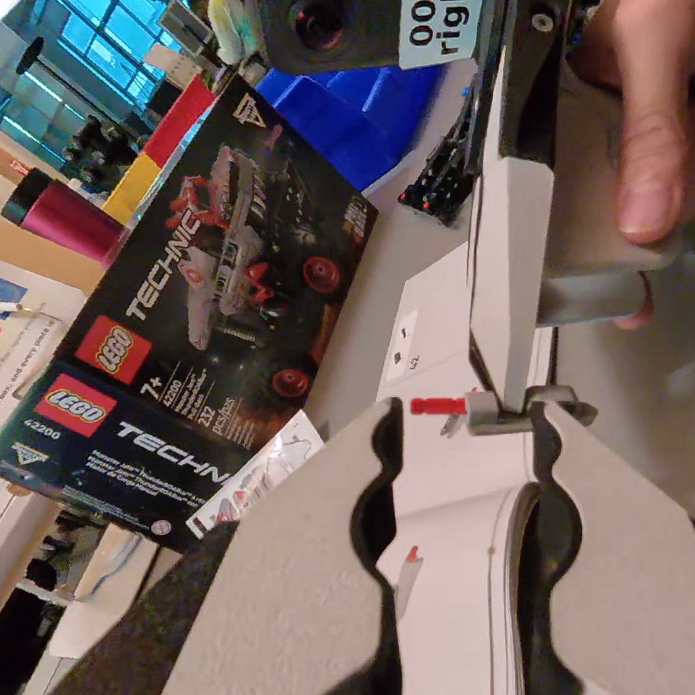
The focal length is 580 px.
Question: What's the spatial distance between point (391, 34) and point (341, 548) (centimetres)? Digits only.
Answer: 20.7

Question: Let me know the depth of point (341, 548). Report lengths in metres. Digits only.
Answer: 0.087

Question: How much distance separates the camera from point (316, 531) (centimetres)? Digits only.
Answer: 9.2

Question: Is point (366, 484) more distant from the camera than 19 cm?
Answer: nope

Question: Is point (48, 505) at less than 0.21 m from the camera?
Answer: nope

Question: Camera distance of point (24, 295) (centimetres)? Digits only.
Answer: 51.1

